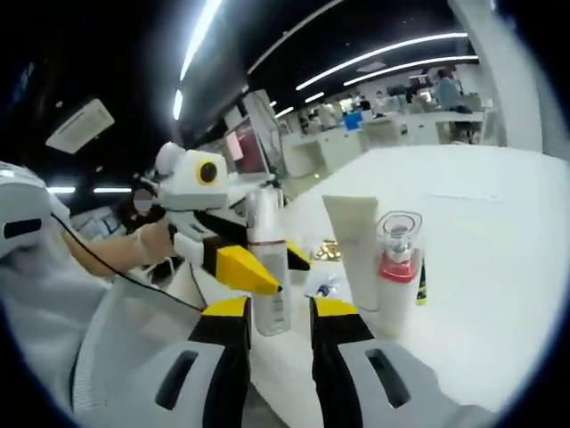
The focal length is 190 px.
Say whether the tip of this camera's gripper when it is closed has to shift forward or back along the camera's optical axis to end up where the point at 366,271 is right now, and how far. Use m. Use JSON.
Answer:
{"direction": "forward", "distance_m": 0.048}

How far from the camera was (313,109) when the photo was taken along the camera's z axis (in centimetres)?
450.0

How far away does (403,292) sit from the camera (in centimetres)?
13.4

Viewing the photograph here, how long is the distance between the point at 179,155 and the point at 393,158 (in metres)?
0.902

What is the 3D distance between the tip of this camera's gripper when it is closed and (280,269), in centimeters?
2.1

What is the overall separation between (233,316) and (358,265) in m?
0.144

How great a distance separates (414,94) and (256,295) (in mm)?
5180

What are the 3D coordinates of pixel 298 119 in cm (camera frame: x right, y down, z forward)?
(46.4, -257.7, 466.9)

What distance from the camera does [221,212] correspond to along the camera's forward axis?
213 mm

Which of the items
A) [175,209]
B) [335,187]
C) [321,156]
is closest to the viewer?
[175,209]

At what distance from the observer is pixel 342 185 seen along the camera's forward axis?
28.10 inches

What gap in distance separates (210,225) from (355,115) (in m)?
2.905

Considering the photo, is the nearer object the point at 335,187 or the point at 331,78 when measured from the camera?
the point at 335,187

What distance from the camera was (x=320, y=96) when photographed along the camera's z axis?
437.0 centimetres

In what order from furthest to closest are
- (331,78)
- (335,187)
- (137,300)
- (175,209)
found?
(331,78) → (335,187) → (137,300) → (175,209)

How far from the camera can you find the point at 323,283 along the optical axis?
321 millimetres

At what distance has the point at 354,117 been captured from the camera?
94.51 inches

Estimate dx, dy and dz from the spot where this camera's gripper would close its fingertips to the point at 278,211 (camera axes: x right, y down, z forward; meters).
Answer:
(-0.014, -0.058, 0.018)

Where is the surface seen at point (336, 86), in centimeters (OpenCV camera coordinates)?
(149.8, -351.8, 418.2)

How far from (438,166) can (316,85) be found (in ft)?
16.479

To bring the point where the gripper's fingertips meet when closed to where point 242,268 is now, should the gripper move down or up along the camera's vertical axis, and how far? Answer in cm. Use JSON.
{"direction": "up", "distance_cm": 1.9}

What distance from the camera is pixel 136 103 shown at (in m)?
1.914

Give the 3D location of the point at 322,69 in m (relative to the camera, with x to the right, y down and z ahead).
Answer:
(1.063, -3.766, 3.736)

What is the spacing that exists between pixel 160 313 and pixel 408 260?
1.153 ft

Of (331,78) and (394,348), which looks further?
(331,78)

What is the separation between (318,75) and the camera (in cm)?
398.5

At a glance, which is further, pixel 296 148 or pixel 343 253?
pixel 296 148
